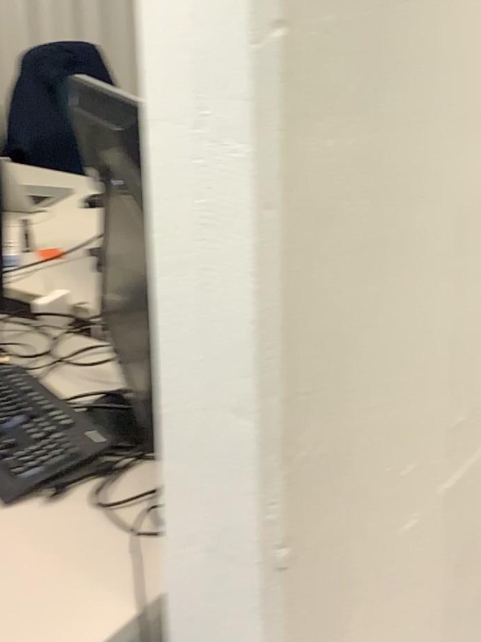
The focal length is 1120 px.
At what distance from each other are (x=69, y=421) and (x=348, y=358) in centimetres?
64

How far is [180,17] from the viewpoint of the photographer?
1047 millimetres

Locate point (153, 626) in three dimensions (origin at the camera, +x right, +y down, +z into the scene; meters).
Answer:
(-0.11, 0.38, 1.44)

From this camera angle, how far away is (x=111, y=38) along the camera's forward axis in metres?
4.89

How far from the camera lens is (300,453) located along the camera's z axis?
1.23 metres

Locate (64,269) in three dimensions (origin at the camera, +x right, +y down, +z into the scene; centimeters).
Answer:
(-40, -12, 255)

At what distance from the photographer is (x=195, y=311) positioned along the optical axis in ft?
3.79

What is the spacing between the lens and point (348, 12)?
44.1 inches

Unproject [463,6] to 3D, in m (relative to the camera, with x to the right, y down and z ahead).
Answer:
(0.28, -0.39, 1.34)

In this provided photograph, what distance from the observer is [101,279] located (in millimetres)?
1944

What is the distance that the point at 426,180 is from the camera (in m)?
1.35

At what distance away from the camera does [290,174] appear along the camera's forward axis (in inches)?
43.4

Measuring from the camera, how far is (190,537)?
1286 millimetres
